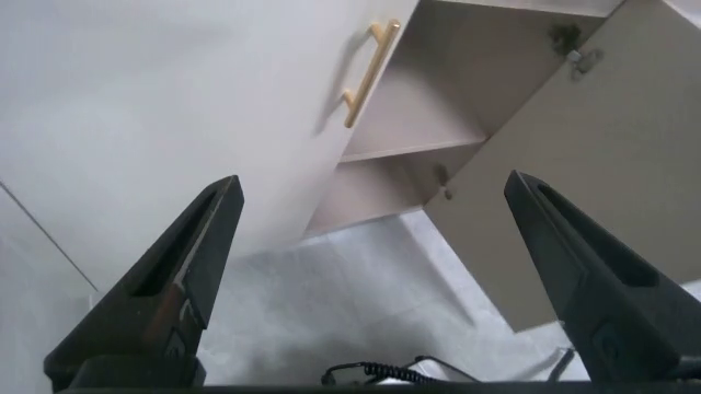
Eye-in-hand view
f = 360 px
Input: What distance separates the surface at column 37, row 199 from the camera?
[1] 67.7 inches
[2] 14.2 inches
[3] 6.5 inches
[4] 31.0 inches
Output: 2
Input: quick q: the surface at column 249, row 355 under 17 inches from the cam?
[1] No
[2] Yes
Output: 1
Input: what's the real distance the surface at column 590, row 31 to the surface at column 249, row 355
[1] 18.3 inches
[2] 66.6 inches
[3] 34.9 inches
Output: 3
